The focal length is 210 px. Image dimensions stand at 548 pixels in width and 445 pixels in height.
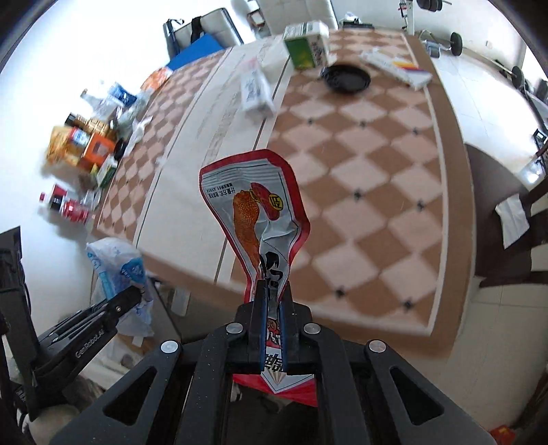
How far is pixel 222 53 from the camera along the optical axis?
1.633 feet

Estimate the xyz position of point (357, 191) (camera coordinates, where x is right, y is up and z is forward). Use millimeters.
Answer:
(108, 52, 251)

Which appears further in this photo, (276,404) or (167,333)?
(276,404)

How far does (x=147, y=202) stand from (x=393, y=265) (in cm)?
46.3

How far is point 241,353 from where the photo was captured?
0.069 metres

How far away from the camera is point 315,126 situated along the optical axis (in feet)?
0.974

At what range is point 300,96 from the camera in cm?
32.4

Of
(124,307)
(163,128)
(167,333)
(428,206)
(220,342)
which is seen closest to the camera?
(220,342)

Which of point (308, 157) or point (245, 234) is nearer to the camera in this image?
point (245, 234)

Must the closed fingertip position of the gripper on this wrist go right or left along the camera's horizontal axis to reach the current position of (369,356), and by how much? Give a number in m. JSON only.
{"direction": "right", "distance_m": 0.034}

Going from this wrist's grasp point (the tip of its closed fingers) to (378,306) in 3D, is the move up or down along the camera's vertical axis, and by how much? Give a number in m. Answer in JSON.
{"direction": "down", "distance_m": 0.047}

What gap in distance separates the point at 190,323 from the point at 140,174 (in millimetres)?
973

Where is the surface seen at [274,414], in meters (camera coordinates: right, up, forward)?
(0.013, -0.844, 0.722)

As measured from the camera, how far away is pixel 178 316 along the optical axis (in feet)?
3.819

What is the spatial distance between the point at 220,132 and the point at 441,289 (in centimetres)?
43.8

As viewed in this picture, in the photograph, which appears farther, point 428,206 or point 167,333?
point 167,333

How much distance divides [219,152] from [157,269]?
0.239 m

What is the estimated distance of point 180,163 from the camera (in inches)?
15.31

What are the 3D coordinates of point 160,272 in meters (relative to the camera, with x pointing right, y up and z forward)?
(-0.197, -0.071, 0.336)

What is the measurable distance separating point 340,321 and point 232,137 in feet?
1.114

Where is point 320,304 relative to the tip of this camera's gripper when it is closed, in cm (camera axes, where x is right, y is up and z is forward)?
(5.6, -4.7, 10.5)

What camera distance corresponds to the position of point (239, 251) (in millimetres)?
130

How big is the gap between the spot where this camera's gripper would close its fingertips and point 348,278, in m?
0.135

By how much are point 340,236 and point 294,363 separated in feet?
0.657

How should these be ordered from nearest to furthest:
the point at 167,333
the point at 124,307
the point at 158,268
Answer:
the point at 124,307, the point at 158,268, the point at 167,333

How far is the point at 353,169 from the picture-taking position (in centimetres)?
26.0

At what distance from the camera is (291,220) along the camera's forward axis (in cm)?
10.7
